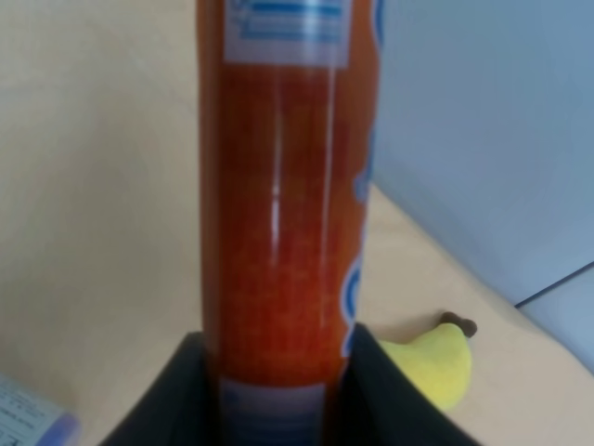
[request] Checking: how far is the spot at (x=249, y=120) from my camera right now in metres?
[reply] The depth of the spot at (x=249, y=120) is 0.077 m.
[request] Can you tell how far the spot at (x=531, y=225) is from the camera in metres?
[reply] The camera is separated from the spot at (x=531, y=225) by 0.399 m.
[request] Guess how far the spot at (x=473, y=384) is from the lens. Give it in metres.
[reply] The spot at (x=473, y=384) sits 0.392 m from the camera.
[request] So which is further, the spot at (x=317, y=334) or the spot at (x=394, y=273)?
[reply] Of the spot at (x=317, y=334) and the spot at (x=394, y=273), the more remote from the camera is the spot at (x=394, y=273).
[request] how far between the spot at (x=182, y=168) and the spot at (x=317, y=334)
Give it in metres.
[reply] distance from the spot at (x=182, y=168) to the spot at (x=317, y=334) is roughly 0.331 m
[request] How far away does the spot at (x=71, y=305) sit from the point where this was shot in metres?
[reply] The spot at (x=71, y=305) lies at roughly 0.329 m from the camera.
